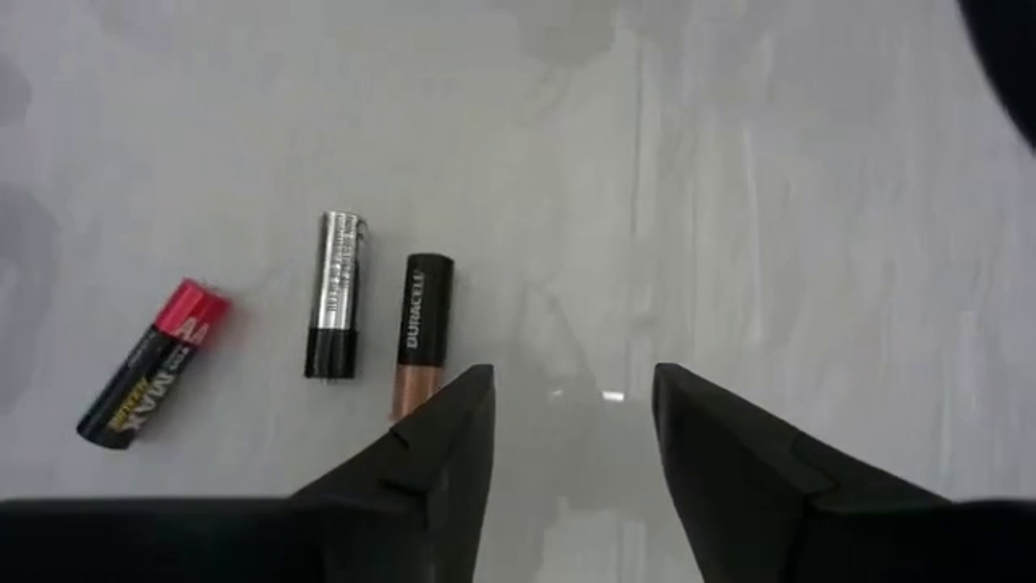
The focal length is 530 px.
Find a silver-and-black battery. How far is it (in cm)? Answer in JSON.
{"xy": [332, 342], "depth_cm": 14.7}
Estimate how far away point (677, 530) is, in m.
0.156
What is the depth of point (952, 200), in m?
0.179
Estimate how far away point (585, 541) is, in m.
0.154
